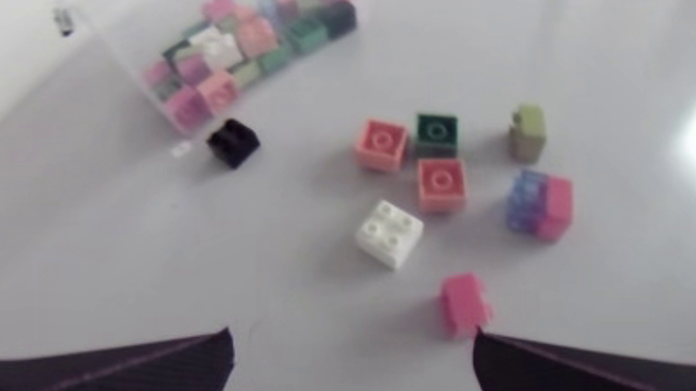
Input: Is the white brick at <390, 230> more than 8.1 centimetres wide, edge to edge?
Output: nope
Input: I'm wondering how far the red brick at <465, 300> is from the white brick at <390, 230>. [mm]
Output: 67 millimetres
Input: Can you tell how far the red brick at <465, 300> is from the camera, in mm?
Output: 215 millimetres
